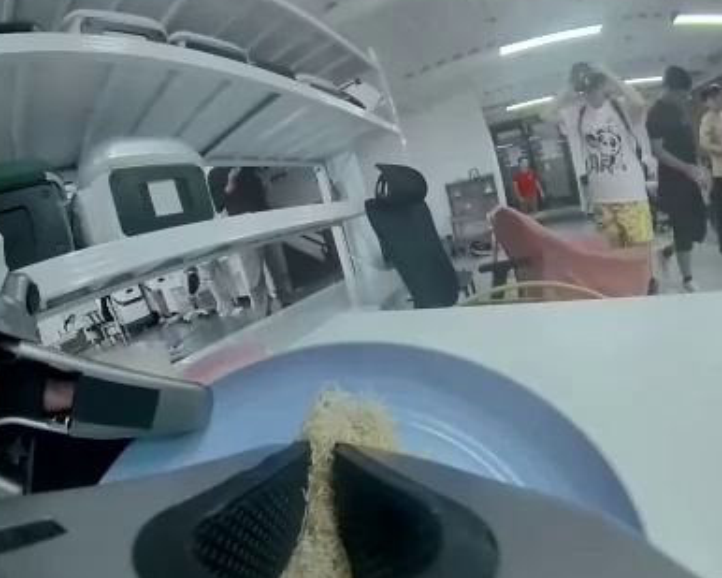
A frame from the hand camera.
The camera sees point (309,161) at a depth of one hundred seventy-two centimetres.
Straight-line distance, point (309,161) to the dark chair seen at (403,238): one hundred six centimetres.
The dark chair seen at (403,238) and point (558,287) differ in depth, and the closer of them is point (558,287).
